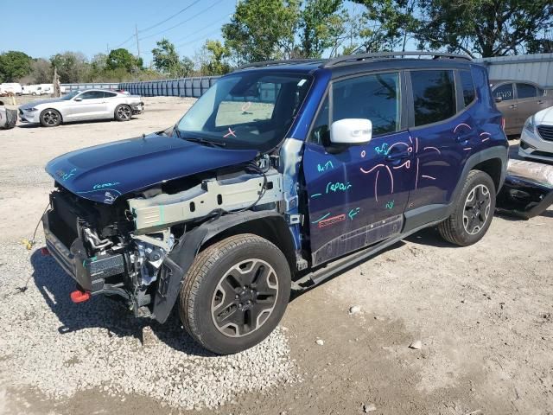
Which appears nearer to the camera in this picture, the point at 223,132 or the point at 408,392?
the point at 408,392

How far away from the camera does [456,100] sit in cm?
448

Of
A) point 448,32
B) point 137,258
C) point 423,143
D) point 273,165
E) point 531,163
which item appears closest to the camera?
point 137,258

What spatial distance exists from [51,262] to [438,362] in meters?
3.91

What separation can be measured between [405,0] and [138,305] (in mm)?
37495

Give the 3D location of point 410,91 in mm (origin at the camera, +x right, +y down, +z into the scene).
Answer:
(1210, -1047, 4008)

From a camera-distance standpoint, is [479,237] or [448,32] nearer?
[479,237]

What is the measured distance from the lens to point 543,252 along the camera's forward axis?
4.89 metres

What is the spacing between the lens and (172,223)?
2.75 m

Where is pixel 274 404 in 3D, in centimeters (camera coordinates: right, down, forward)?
(-1, 121, 274)

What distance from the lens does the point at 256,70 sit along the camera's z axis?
4.08 meters

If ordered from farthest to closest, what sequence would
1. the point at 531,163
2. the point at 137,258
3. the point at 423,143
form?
the point at 531,163, the point at 423,143, the point at 137,258

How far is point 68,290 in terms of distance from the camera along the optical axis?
162 inches

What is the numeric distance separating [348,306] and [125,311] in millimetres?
1898

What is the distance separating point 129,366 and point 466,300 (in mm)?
2823

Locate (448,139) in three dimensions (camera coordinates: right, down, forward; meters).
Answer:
(1.66, -0.65, 4.27)

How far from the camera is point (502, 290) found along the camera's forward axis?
4.07 m

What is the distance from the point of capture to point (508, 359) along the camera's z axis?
311 centimetres

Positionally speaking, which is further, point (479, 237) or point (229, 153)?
point (479, 237)

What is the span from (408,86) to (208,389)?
9.82ft

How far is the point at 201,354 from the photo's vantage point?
320 centimetres

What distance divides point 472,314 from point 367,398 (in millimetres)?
1422

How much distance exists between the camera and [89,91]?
1948cm
